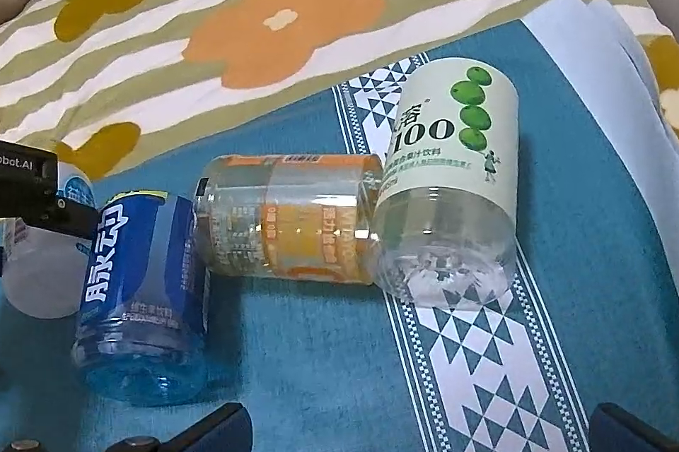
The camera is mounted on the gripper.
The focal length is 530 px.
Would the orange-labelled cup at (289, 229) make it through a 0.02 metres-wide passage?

no

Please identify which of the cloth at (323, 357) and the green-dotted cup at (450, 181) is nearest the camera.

green-dotted cup

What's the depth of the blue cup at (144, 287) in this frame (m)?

0.196

